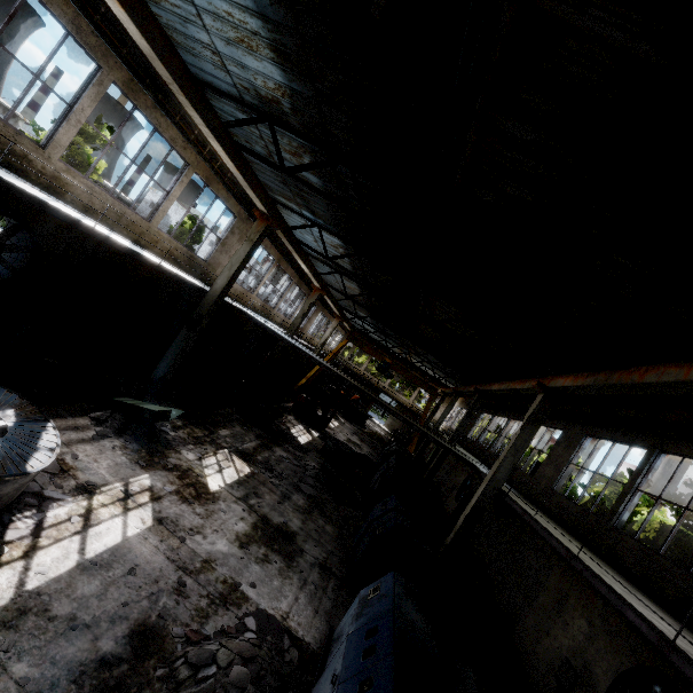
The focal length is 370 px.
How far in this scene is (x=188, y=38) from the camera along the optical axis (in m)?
9.84

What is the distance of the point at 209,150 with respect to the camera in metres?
14.0

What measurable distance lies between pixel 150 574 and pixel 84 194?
421 inches

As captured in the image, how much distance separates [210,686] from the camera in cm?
472

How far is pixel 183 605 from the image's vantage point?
5.92m

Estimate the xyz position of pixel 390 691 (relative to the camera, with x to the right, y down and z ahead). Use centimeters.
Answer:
(51, 403, 421)

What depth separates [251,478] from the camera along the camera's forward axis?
11.6 meters

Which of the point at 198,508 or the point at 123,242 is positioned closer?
the point at 198,508

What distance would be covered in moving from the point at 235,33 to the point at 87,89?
439 cm

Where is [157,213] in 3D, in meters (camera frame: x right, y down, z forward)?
(-6.96, -4.87, 13.71)

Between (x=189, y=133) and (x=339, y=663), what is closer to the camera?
(x=339, y=663)

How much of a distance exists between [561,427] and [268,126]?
17.1 m

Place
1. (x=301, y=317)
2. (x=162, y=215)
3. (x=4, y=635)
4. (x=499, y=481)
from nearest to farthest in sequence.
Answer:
(x=4, y=635) → (x=499, y=481) → (x=162, y=215) → (x=301, y=317)

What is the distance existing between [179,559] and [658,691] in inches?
371

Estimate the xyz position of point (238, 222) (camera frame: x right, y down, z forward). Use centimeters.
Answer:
(-525, -601, 1808)

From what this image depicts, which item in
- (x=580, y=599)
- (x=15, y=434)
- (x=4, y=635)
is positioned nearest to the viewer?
(x=4, y=635)

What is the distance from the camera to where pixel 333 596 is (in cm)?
849

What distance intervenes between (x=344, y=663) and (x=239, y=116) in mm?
14475

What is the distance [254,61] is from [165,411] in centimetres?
920

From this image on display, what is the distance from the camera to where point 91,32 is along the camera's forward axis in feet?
29.9

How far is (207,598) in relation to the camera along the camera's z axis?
20.7 ft

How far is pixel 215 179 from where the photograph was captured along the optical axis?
1523cm

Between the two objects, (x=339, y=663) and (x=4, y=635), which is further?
(x=339, y=663)
